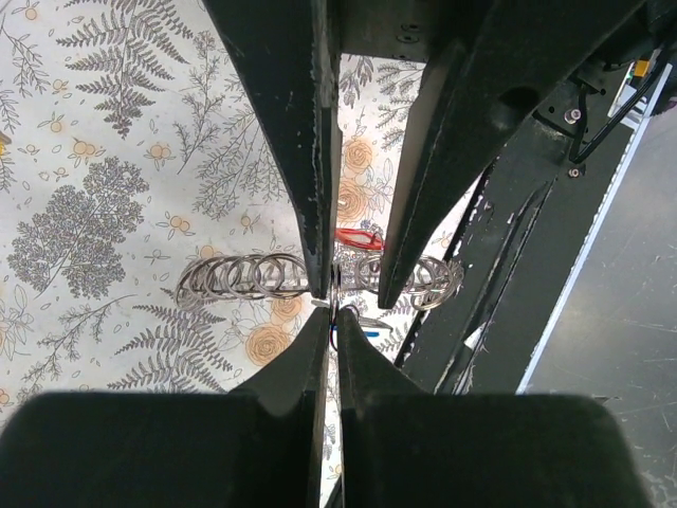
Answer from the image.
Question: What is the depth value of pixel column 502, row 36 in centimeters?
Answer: 6.4

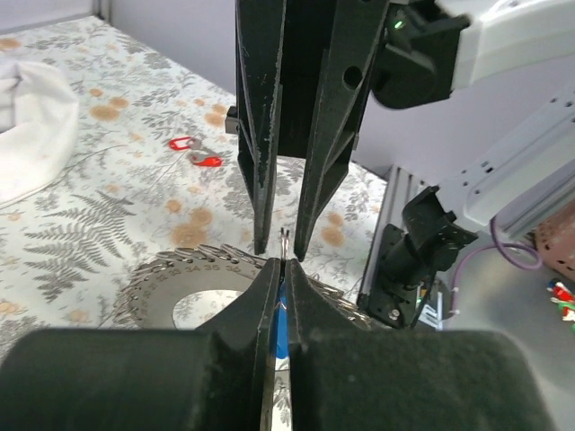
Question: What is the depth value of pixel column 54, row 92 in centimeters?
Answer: 45.6

